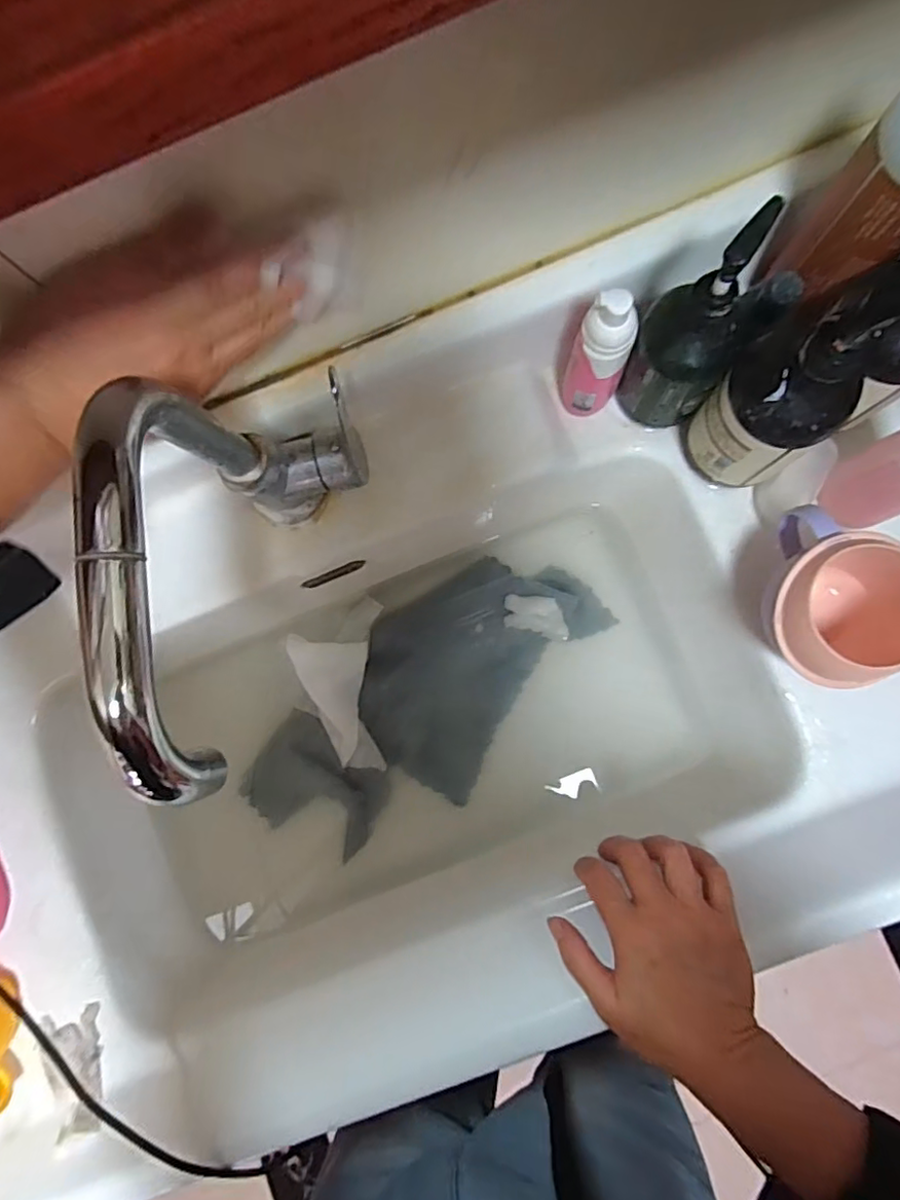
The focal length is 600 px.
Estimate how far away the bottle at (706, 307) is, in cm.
38.6
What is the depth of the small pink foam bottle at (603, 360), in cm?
41.1
